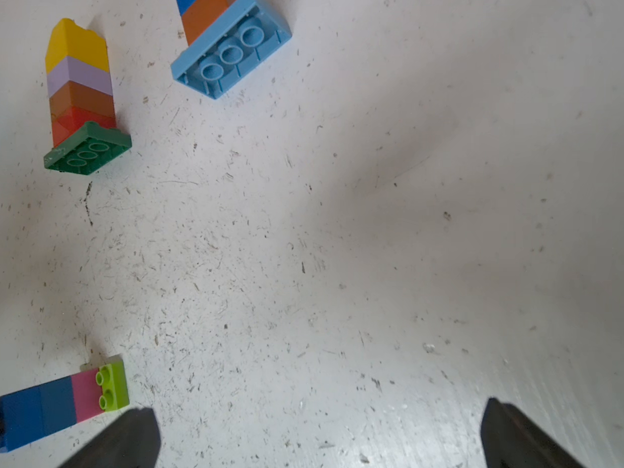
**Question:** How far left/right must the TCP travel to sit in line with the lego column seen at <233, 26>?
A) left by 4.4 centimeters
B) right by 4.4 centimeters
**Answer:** A

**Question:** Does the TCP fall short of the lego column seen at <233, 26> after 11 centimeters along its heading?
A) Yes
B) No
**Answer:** A

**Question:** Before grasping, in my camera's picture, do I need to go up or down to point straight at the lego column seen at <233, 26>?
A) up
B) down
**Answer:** A

